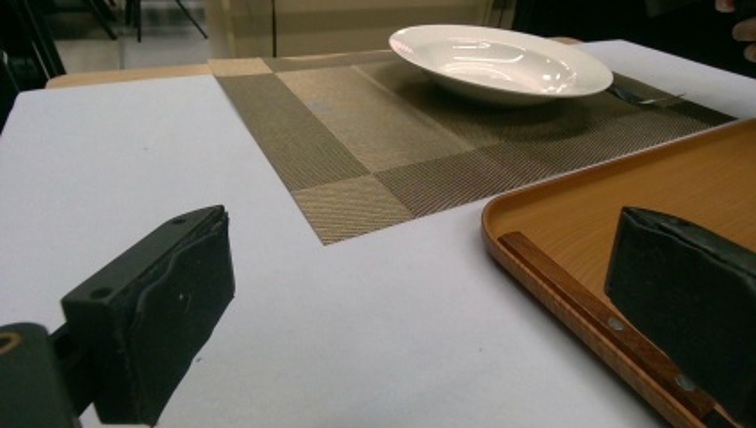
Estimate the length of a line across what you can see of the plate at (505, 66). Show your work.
Real size ≈ 19.2 cm
Opposite edges: (396, 52), (610, 82)
Size in the image = √((610 − 396)² + (82 − 52)²) = 216 px
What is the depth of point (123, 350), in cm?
5.7
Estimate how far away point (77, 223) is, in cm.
19.6
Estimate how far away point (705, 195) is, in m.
0.261
